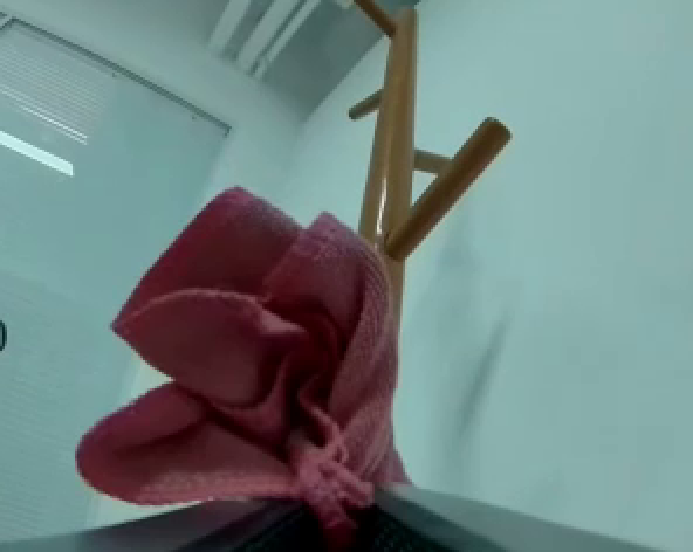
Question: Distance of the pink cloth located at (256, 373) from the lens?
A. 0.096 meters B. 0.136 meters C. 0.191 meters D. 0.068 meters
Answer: A.

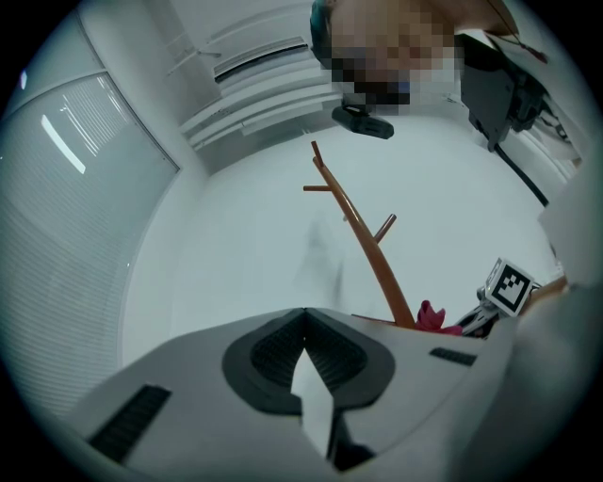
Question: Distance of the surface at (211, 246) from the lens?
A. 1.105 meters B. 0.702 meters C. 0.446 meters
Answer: B.

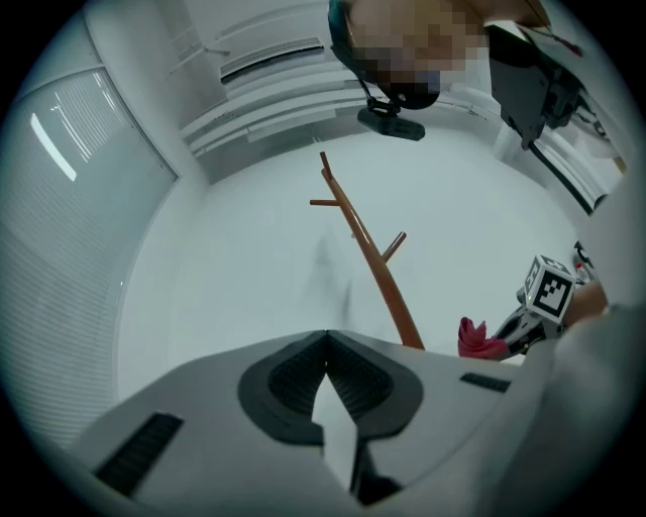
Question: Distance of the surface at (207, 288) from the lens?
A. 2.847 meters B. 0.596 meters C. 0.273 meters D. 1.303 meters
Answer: B.

